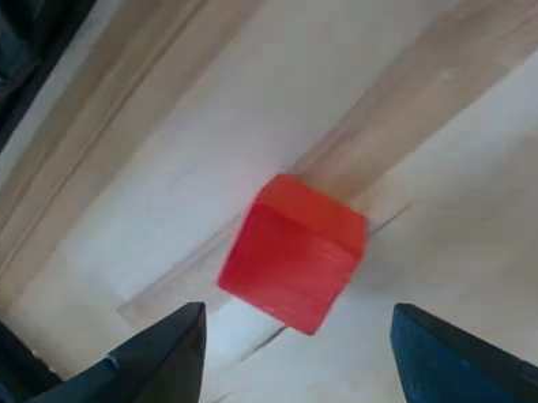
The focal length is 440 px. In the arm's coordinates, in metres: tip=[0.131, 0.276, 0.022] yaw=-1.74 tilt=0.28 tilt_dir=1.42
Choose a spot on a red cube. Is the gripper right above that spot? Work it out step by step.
Red cube: at (294, 258)
Where the gripper would land: (311, 314)
Gap right in the image ≈ -0.005 m
Gap up in the image ≈ 0.015 m
Image right, in the arm's axes = (cos(yaw), sin(yaw)) = (cos(-1.74), sin(-1.74)) = (-0.168, -0.986)
Image up, in the arm's axes = (-sin(yaw), cos(yaw)) = (0.986, -0.168)
Move = gap right · image right + gap up · image up = -0.005 · (-0.168, -0.986) + 0.015 · (0.986, -0.168) = (0.016, 0.002) m
New position = tip + move = (0.131, 0.276) + (0.016, 0.002) = (0.147, 0.278) m
Distance to move = √(0.016² + 0.002²) = 0.016 m
Lined up (within 0.02 m)? 0.016 < 0.02, so yes
